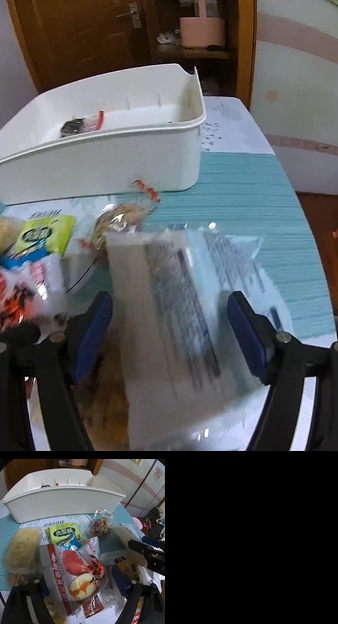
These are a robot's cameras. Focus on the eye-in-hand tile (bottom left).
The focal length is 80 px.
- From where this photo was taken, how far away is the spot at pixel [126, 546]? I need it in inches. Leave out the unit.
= 5.4
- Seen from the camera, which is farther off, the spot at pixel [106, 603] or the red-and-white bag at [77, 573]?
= spot at pixel [106, 603]
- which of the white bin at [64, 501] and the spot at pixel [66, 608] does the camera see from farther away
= white bin at [64, 501]
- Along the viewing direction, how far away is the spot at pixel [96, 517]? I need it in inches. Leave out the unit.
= 8.2
